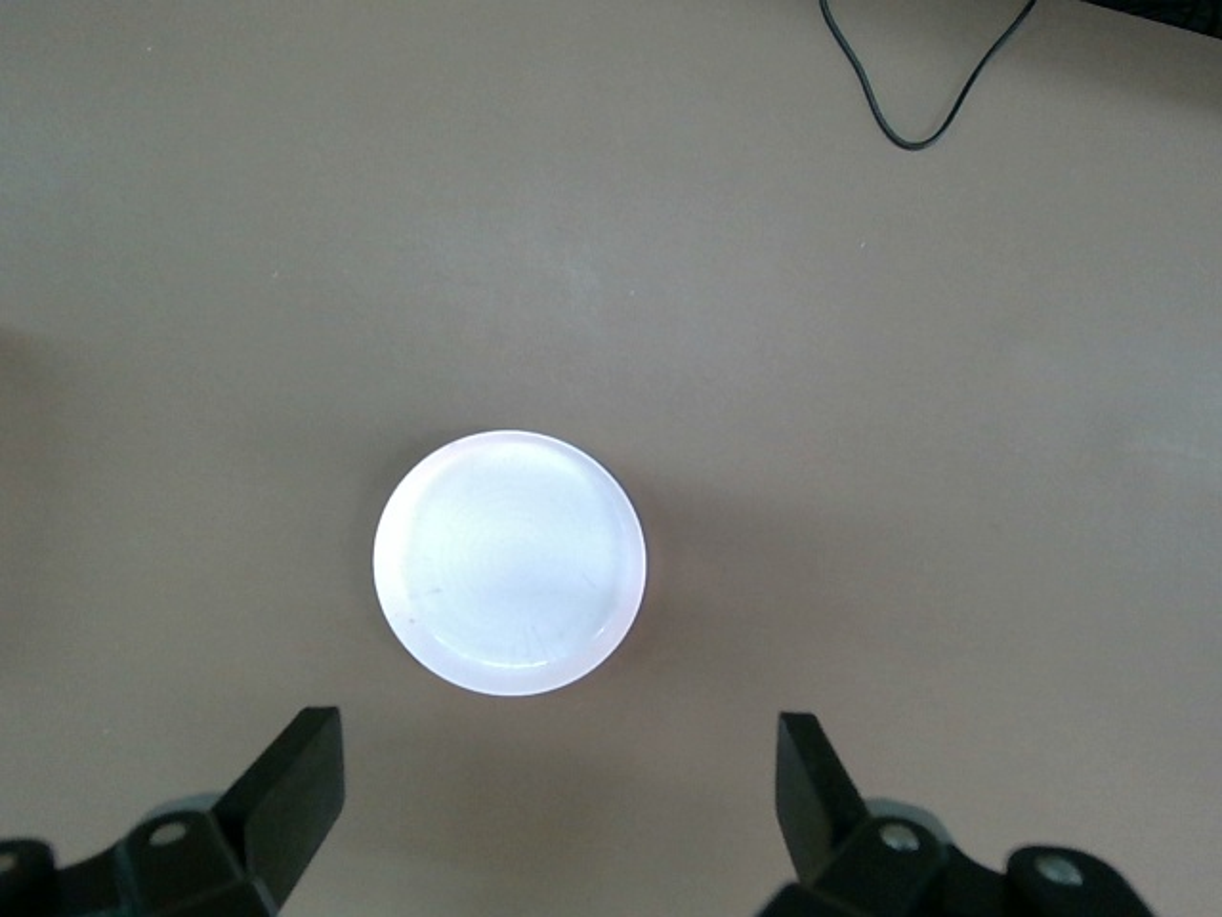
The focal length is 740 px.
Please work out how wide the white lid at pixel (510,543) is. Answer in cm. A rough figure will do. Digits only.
18
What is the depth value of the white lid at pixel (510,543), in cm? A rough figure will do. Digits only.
51
